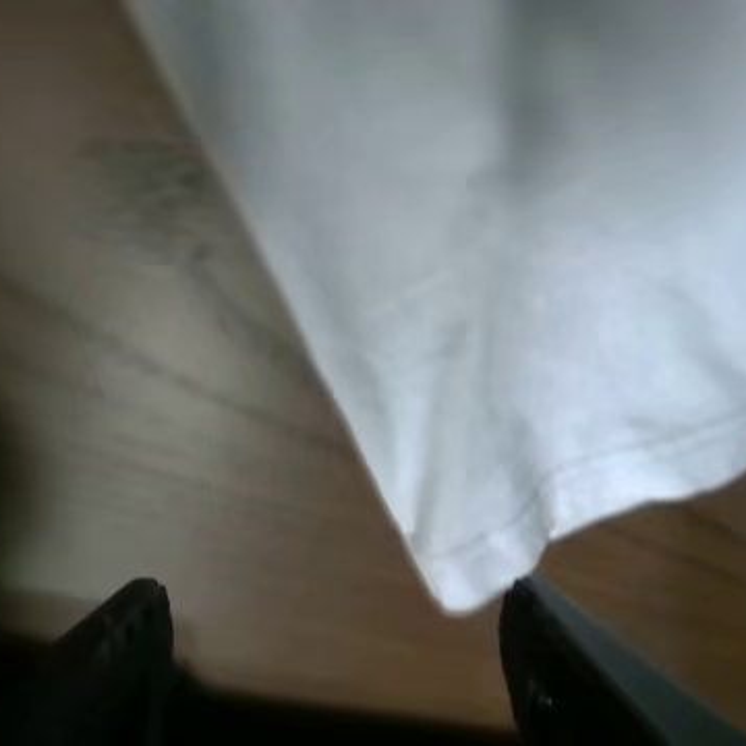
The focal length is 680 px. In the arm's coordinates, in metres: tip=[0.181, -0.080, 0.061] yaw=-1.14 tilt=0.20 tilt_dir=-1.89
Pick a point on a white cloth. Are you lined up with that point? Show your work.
White cloth: at (620, 210)
Where the gripper would land: (288, 342)
Offset right in the image ≈ 0.074 m
Offset up in the image ≈ 0.030 m
Image right, in the arm's axes = (cos(yaw), sin(yaw)) = (cos(-1.14), sin(-1.14)) = (0.418, -0.909)
Image up, in the arm's axes = (-sin(yaw), cos(yaw)) = (0.909, 0.418)
Move = offset right · image right + offset up · image up = 0.074 · (0.418, -0.909) + 0.030 · (0.909, 0.418) = (0.058, -0.055) m
Target = tip + move = (0.181, -0.080) + (0.058, -0.055) = (0.239, -0.135) m
Distance to move = √(0.058² + (-0.055)²) = 0.080 m
Lined up (within 0.02 m)? 0.080 ≥ 0.02, so no
